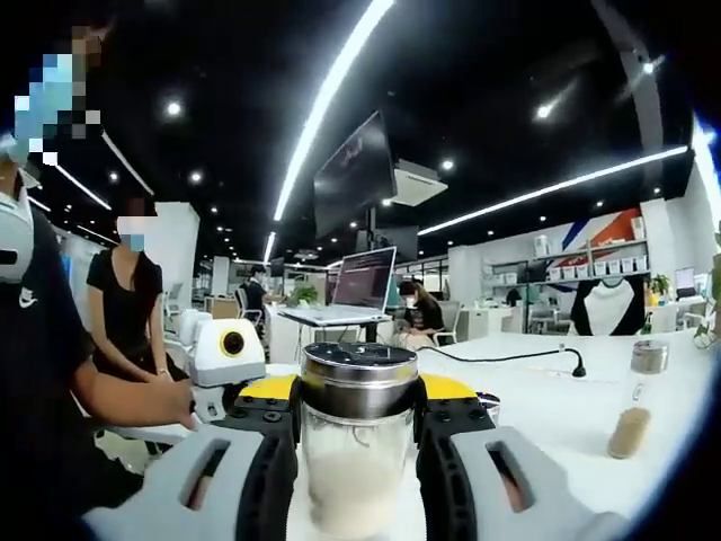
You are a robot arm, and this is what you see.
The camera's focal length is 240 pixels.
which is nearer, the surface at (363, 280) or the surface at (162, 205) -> The nearer one is the surface at (363, 280).
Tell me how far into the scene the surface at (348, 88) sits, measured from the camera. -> Roughly 6.5 feet.
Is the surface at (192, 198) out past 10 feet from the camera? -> yes
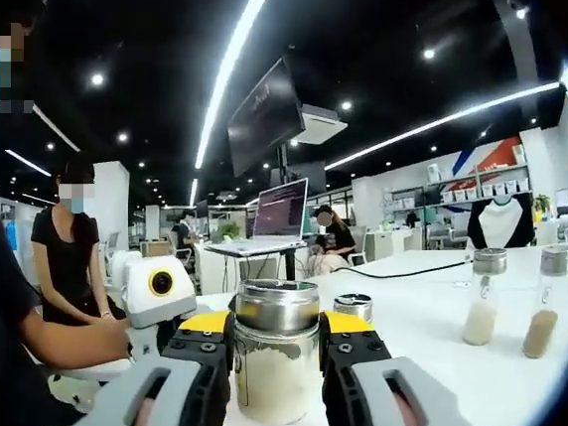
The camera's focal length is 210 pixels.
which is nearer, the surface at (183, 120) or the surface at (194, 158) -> The nearer one is the surface at (183, 120).
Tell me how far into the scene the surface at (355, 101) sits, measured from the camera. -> Roughly 10.0 feet.
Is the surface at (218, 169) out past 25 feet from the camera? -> no
